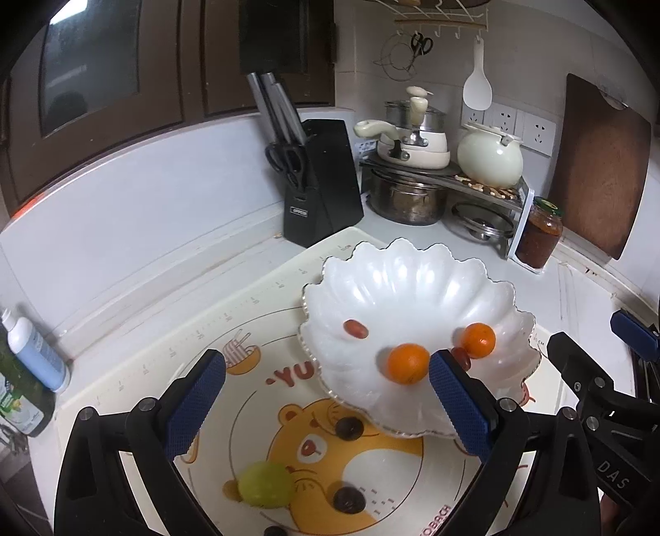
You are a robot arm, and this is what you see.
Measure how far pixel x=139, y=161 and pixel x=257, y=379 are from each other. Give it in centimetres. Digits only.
34.7
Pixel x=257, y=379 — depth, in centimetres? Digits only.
27.3
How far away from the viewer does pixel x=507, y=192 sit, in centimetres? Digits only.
42.6
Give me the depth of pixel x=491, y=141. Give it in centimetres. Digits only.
37.6
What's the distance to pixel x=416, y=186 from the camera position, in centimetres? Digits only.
50.1
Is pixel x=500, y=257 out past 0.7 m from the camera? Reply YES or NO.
NO
